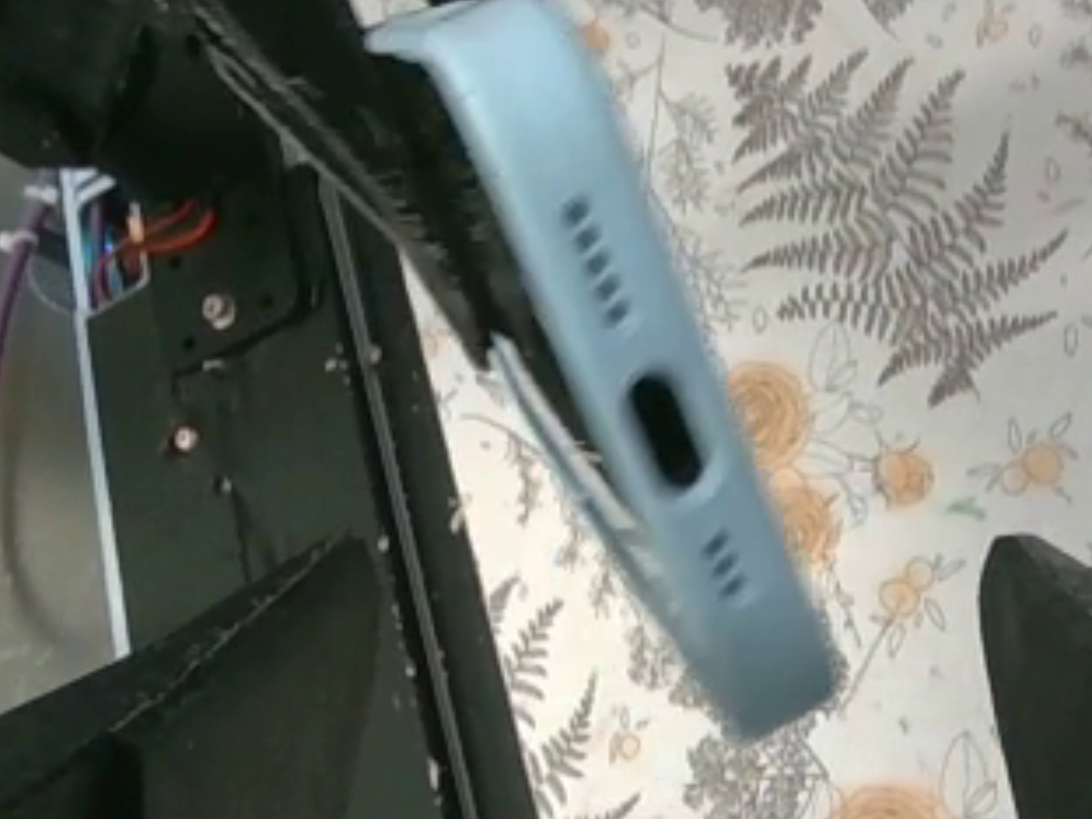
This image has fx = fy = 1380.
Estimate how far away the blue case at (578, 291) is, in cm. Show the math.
True span ≈ 7.2 cm
Opposite edges: (465, 5), (755, 738)
Span in pixels = sqrt((755 - 465)^2 + (738 - 5)^2) = 788 px
Depth = focal length * true span / span in pixels = 1380 * 7.2 / 788 = 12.6 cm
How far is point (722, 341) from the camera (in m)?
0.481
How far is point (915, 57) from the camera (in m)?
0.484
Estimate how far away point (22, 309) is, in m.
0.618
